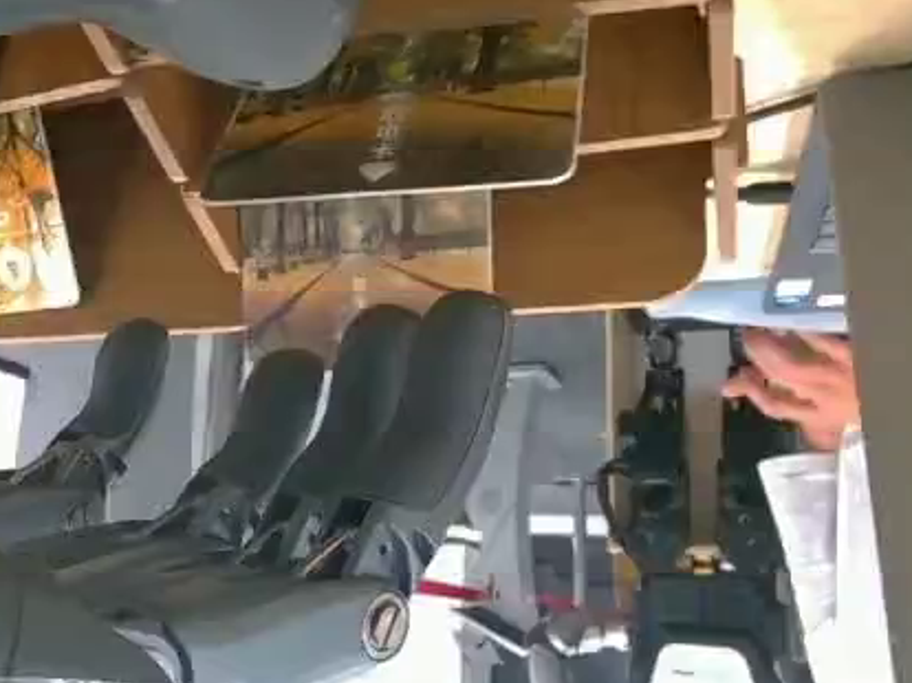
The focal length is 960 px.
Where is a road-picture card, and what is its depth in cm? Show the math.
Location: (406, 106)
Endpoints: (232, 118), (581, 96)
Span in the image = sqrt((581 - 232)^2 + (118 - 96)^2) = 350 px
Real span: about 5.3 cm
Distance = focal length * real span / span in the image = 960 * 5.3 / 350 = 14.5 cm
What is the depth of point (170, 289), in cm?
22.1
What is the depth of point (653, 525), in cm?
194.8
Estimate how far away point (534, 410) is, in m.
3.604
